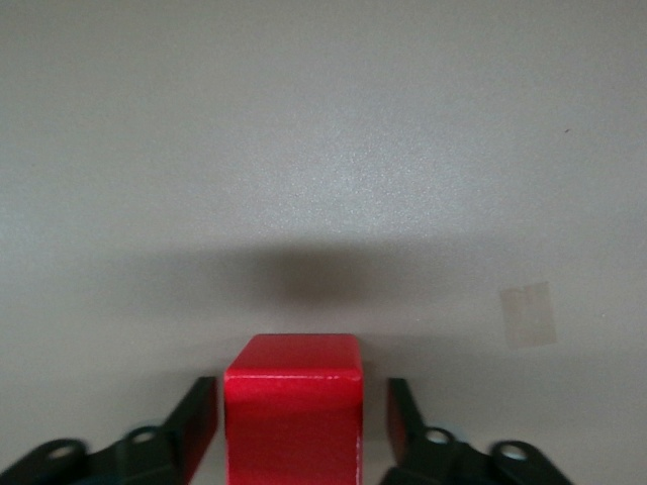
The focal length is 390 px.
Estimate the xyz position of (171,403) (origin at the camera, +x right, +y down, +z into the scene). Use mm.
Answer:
(-77, 78, 193)

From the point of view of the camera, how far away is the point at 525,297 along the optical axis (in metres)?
0.19

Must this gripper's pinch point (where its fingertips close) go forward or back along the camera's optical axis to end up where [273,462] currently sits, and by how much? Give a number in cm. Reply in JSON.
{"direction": "back", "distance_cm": 2.1}

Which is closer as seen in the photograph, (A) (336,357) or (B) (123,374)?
(A) (336,357)

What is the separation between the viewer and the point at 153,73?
0.19 meters

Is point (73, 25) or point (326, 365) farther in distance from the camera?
point (73, 25)

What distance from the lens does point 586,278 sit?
18.5cm

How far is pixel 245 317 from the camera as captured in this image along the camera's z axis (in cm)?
19.0

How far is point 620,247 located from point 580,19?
10.7 centimetres

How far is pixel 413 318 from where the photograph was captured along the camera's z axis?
18.8 cm

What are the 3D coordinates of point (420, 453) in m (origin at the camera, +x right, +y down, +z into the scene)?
(0.025, 0.055, 0.104)

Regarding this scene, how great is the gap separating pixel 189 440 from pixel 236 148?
0.12m

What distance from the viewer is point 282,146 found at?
18.5 cm

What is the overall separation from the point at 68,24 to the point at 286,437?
211mm

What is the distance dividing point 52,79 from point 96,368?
14.2cm

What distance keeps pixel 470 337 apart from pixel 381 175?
89 millimetres

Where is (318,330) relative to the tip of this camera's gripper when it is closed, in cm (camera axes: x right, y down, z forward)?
(0.7, -2.2, 2.5)

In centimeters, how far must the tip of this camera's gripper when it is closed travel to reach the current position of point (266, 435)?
2.6

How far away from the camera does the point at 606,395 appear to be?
0.19m

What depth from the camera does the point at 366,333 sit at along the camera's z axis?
18.9cm

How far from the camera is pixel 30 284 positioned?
0.629 ft

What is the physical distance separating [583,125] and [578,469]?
0.544 feet

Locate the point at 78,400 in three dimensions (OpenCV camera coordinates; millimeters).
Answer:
(-124, 77, 194)

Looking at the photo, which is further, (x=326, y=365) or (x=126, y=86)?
(x=126, y=86)

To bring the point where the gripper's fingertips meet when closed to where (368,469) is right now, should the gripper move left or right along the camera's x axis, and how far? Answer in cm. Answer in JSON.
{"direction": "right", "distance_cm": 3.1}
